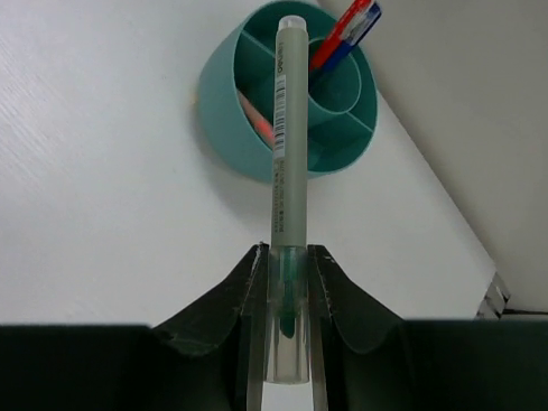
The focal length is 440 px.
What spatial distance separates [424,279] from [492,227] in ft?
0.440

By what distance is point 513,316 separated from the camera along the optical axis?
0.669m

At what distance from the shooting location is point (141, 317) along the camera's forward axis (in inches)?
14.26

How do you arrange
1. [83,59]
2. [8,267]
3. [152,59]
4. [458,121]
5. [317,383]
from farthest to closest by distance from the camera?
[458,121], [152,59], [83,59], [8,267], [317,383]

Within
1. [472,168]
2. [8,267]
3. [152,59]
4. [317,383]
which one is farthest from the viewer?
[472,168]

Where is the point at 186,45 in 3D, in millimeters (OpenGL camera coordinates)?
(-81, 148, -405)

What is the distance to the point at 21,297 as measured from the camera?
0.319m

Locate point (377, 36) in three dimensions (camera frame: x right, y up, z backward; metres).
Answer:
(0.118, 0.193, -0.493)

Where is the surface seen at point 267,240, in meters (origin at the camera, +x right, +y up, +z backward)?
(-0.006, -0.033, -0.430)

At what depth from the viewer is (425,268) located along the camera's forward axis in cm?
54.6

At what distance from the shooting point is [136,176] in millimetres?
371

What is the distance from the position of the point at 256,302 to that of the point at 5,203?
0.293 meters

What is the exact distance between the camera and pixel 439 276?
1.833 ft

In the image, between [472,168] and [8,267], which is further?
[472,168]

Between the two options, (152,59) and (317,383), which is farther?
(152,59)

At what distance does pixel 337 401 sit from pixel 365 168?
47.1cm

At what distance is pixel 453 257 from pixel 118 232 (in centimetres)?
42.4

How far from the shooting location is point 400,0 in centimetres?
44.5

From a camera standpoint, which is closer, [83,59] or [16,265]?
[16,265]

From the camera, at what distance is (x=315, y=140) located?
40.4 centimetres

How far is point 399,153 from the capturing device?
54.2 centimetres

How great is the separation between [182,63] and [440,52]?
0.269m

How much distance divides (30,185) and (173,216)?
0.363ft
